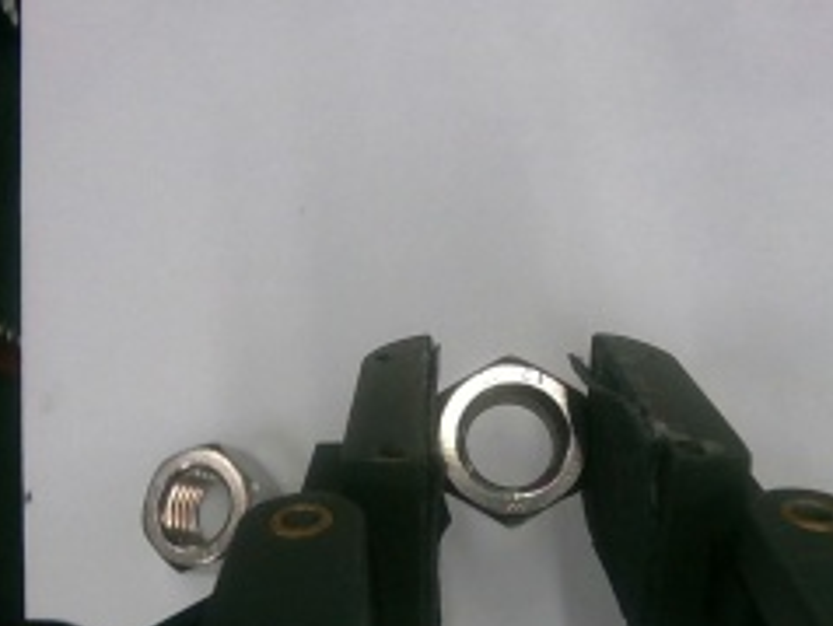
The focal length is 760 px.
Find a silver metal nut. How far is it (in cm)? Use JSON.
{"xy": [208, 466], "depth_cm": 13.1}
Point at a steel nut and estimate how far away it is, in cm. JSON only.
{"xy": [512, 382], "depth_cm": 9.2}
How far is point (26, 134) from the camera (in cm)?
17.8
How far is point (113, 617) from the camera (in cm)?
14.2
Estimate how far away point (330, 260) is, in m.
0.148
